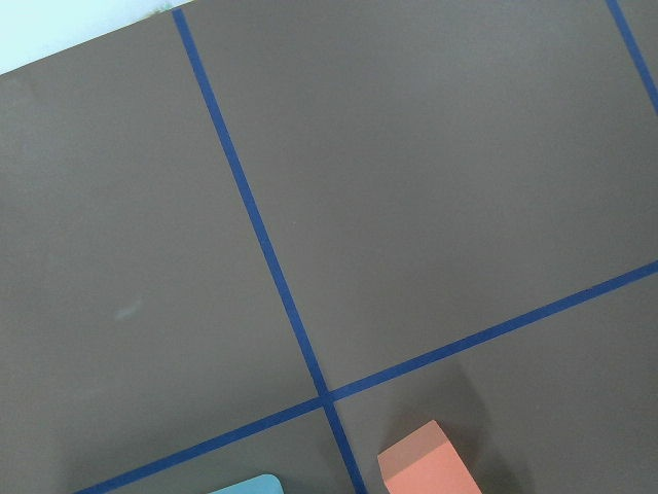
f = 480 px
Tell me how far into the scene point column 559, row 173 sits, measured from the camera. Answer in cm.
45.5
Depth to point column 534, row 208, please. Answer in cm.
45.3
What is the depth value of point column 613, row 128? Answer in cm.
45.8
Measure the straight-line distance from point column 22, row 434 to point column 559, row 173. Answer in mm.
560
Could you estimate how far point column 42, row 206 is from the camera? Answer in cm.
45.0
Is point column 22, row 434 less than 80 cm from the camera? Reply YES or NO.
YES
